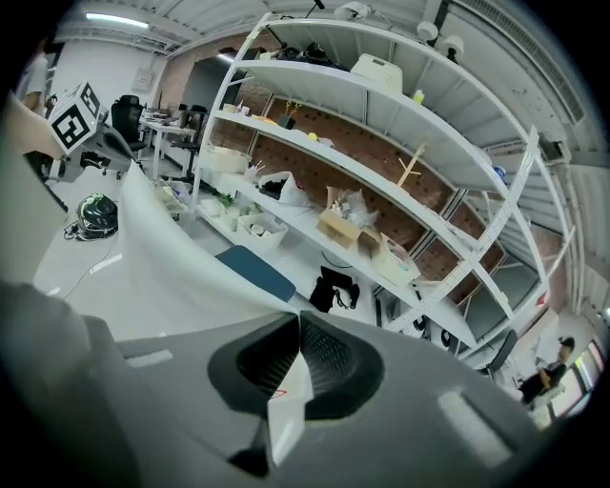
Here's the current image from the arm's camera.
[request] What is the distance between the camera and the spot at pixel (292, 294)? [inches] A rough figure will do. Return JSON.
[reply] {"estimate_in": 24}
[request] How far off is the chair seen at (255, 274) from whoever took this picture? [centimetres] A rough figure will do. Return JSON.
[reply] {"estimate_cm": 63}
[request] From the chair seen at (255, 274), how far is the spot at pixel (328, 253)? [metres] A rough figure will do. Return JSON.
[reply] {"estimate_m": 0.98}
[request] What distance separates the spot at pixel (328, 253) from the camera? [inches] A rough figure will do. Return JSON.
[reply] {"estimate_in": 58}
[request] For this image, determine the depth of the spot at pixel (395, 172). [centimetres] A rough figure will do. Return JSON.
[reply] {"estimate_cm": 102}
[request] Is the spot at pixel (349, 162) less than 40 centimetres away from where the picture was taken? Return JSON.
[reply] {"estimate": false}
